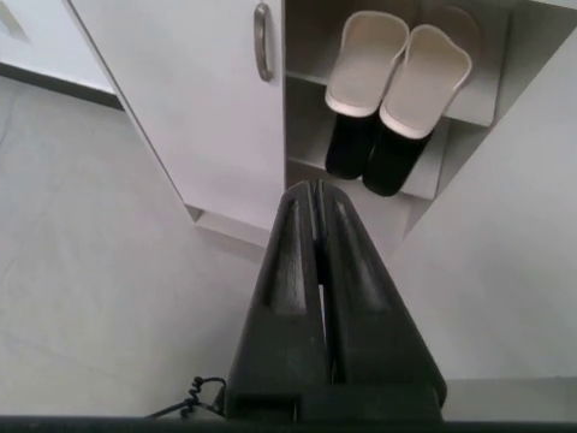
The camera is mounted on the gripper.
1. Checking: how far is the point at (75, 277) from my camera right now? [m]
1.125
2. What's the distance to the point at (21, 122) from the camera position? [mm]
1297
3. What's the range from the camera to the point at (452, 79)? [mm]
526
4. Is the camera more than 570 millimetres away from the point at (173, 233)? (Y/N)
Y
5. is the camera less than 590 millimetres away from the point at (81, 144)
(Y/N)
N
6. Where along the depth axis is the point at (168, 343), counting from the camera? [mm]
1060
